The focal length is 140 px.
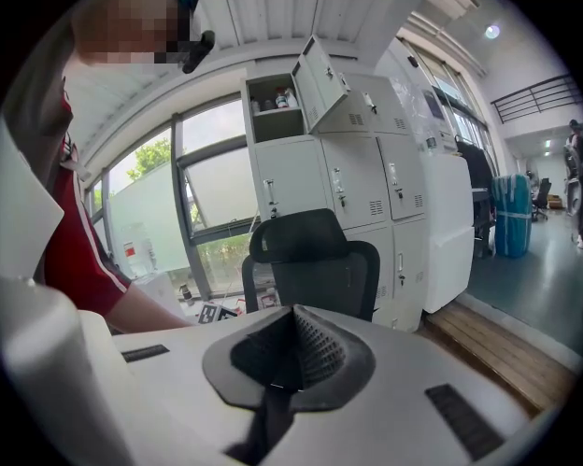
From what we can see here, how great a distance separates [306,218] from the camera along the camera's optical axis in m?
0.49

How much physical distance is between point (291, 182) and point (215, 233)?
1.05 m

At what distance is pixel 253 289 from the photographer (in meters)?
0.57

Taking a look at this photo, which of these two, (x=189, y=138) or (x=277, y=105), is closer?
(x=277, y=105)

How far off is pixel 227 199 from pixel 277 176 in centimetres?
99.7

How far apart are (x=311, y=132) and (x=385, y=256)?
2.281 feet

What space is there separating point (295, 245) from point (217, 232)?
3.558 ft

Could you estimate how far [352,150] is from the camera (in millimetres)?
582

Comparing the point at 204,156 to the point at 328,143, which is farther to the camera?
the point at 204,156

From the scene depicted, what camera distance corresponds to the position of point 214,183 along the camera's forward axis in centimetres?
133.9

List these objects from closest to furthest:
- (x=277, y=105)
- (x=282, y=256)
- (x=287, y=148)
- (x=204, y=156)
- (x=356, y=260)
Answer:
1. (x=356, y=260)
2. (x=282, y=256)
3. (x=287, y=148)
4. (x=277, y=105)
5. (x=204, y=156)

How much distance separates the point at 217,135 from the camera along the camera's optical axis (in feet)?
4.17

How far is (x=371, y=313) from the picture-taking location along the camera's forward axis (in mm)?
373

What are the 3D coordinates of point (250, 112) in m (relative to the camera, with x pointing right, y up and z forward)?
(-0.199, 0.597, 0.566)

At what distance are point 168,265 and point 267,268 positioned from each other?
1.57m

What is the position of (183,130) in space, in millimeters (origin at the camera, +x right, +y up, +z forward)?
(-1282, 1238, 1234)

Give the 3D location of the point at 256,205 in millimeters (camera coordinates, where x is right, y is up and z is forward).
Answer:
(-354, 275, 1399)

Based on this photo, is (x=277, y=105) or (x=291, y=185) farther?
(x=277, y=105)

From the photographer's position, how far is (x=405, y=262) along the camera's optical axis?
0.65 m

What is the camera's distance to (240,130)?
4.165 feet

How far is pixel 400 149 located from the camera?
1.919 feet

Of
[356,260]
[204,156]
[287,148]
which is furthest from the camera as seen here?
[204,156]

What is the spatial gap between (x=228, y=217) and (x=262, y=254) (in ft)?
3.46
